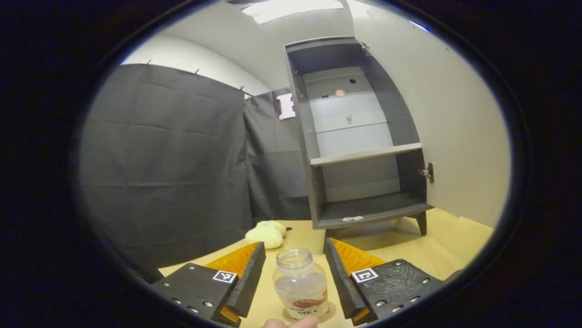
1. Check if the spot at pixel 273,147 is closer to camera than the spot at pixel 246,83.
Yep.
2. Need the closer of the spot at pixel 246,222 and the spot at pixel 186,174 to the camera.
The spot at pixel 186,174.
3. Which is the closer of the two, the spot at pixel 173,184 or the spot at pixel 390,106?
The spot at pixel 390,106.
